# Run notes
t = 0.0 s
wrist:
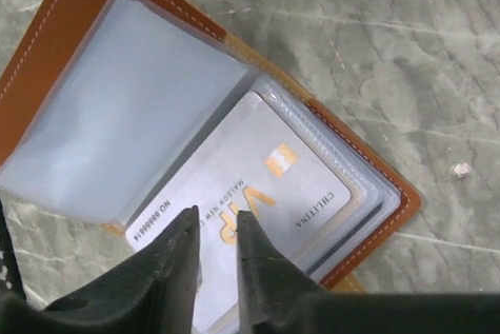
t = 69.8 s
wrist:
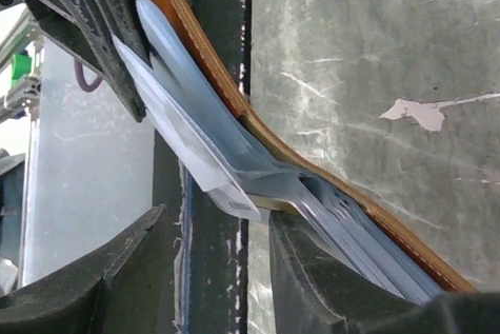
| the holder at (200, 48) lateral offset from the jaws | Left by 0.1 in. |
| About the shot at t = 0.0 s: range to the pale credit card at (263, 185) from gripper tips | 1.1 in. |
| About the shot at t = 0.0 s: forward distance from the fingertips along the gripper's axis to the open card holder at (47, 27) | 2.2 in. |
